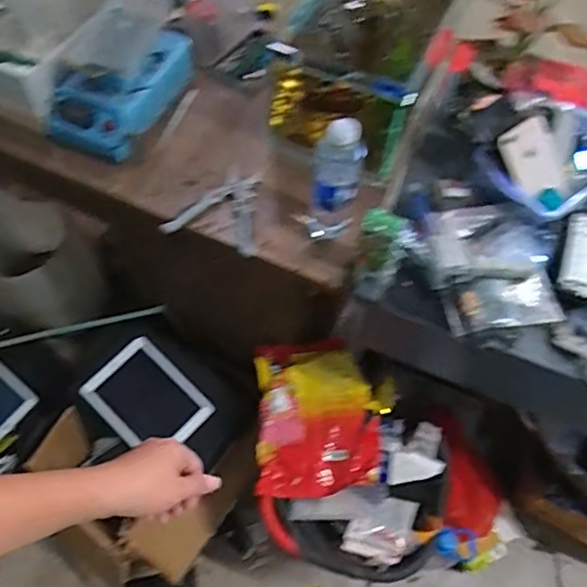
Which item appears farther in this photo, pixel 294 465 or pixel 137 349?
pixel 137 349

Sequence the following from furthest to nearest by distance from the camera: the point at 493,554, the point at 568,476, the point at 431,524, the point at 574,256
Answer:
the point at 493,554, the point at 568,476, the point at 431,524, the point at 574,256

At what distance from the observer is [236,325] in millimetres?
1204

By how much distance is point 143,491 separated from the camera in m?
0.555

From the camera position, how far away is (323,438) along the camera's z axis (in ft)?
3.392

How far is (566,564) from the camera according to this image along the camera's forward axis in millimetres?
1299

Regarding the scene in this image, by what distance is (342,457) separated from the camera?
1.016 m

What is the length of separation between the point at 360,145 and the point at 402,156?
30.2 centimetres

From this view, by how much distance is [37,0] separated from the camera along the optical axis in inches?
40.89

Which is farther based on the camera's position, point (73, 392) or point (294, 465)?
point (73, 392)

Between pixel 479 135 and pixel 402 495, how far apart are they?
621mm

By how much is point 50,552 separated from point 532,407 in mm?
1068

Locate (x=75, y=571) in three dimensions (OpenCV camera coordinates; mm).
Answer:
(-469, 598, 1224)

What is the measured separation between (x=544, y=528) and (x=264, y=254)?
0.940m

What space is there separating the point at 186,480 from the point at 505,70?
76.1 cm

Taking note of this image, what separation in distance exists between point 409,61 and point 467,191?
0.747 ft

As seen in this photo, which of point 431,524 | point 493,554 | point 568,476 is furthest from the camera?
point 493,554

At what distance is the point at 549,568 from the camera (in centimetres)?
129.0

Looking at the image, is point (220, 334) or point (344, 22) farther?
point (220, 334)

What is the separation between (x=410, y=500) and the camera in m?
1.042

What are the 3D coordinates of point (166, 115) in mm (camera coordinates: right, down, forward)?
(-212, -297, 949)

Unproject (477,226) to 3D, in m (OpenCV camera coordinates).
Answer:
(0.278, -0.102, 0.860)

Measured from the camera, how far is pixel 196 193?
35.04 inches
